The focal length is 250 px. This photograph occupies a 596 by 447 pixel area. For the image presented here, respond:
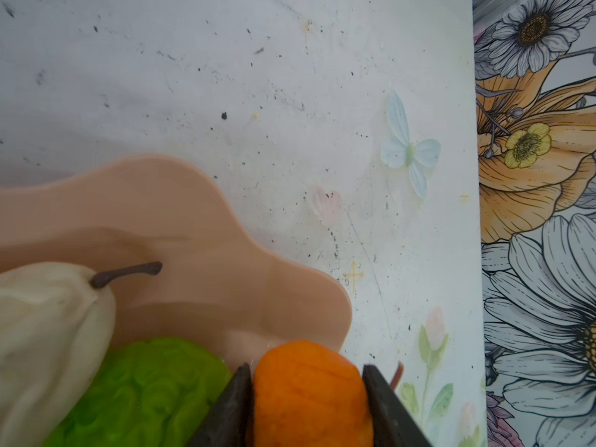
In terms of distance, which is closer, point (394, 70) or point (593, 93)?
point (394, 70)

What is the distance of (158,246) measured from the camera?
11.4 centimetres

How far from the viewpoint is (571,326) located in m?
0.319

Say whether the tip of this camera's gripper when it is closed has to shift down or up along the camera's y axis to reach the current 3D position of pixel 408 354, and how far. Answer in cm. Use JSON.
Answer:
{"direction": "down", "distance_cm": 7.5}

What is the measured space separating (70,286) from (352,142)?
0.226 metres

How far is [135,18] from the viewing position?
0.530ft

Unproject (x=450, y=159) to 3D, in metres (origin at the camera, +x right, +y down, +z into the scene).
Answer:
(0.206, -0.080, 0.336)

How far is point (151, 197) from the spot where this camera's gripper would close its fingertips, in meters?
0.088

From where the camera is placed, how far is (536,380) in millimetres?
342

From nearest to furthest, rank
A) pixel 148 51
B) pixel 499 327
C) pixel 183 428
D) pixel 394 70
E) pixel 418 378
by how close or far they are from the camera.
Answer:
pixel 183 428
pixel 148 51
pixel 418 378
pixel 394 70
pixel 499 327

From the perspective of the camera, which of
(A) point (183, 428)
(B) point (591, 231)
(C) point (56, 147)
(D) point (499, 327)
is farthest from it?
(D) point (499, 327)

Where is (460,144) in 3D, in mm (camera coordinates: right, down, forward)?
(231, -104, 354)

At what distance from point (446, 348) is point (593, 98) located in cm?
36.5

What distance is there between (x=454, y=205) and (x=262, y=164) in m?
0.274

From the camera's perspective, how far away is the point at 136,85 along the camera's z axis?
15.7cm

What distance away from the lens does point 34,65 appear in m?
0.136

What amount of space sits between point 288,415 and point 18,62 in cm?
19.4

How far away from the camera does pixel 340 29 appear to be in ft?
0.828

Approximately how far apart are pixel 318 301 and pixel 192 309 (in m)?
0.068

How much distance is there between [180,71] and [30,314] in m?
0.153

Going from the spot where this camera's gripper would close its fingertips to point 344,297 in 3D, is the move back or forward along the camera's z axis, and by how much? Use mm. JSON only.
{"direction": "forward", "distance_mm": 39}

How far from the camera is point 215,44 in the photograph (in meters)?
0.185

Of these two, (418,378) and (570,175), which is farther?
(570,175)

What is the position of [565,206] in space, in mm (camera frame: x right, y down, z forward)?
(373, -22, 338)

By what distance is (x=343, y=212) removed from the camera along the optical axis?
0.753 ft

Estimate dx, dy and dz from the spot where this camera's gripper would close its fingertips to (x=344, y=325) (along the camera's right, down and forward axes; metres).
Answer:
(0.023, -0.003, 0.043)

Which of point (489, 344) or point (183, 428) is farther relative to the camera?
point (489, 344)
